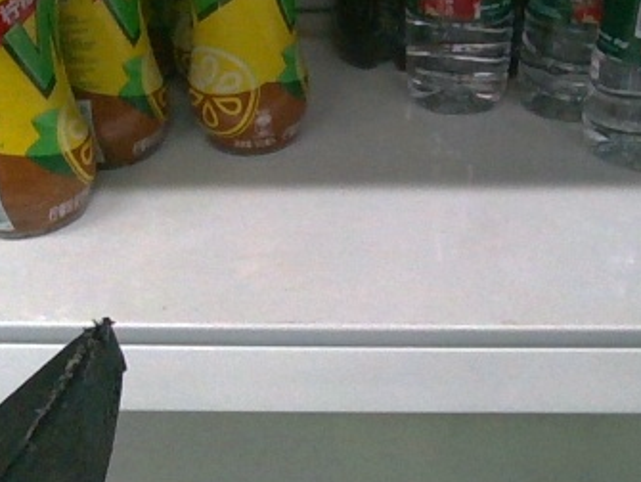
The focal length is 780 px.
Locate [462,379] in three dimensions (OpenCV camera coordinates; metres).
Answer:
(0.058, 0.056, 0.315)

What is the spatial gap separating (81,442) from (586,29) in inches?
15.81

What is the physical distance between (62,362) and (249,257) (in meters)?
0.268

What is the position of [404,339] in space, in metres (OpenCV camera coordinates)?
(0.035, 0.040, 0.320)

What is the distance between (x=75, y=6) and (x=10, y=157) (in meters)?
0.083

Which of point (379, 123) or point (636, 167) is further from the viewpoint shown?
point (379, 123)

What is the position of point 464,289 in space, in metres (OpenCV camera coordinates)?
(0.062, 0.021, 0.335)

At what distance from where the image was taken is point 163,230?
37.8 centimetres

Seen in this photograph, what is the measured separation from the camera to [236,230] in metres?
0.377

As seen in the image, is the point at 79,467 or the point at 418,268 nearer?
the point at 79,467

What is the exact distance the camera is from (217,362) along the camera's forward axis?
1.044 ft

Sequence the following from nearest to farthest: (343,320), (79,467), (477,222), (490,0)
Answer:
(79,467), (343,320), (477,222), (490,0)

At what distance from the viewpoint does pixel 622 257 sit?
1.151 feet

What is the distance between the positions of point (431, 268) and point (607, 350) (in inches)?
3.28

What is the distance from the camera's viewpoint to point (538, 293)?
0.332 metres

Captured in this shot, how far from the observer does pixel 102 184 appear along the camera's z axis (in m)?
0.412

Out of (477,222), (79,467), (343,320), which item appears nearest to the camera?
(79,467)

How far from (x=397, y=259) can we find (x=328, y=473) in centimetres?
26.5

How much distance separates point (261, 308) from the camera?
329mm

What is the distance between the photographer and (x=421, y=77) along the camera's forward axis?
47.0cm

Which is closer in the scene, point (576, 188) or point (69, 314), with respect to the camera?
point (69, 314)

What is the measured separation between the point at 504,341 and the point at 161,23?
25.9cm

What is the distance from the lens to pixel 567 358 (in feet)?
1.016
